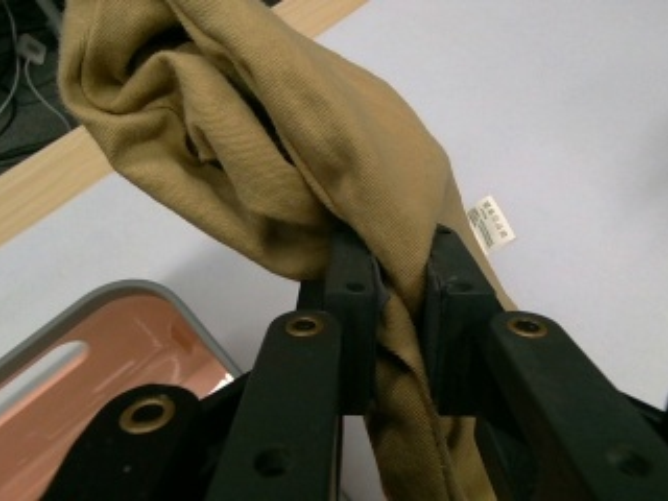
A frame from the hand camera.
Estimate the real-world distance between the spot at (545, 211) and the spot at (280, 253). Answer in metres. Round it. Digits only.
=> 0.28
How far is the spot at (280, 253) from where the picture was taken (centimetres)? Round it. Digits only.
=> 11
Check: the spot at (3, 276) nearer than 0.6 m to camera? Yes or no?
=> Yes
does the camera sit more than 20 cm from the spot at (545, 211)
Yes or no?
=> Yes
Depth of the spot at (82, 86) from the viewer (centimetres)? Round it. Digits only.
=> 10
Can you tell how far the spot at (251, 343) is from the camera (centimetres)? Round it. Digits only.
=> 31
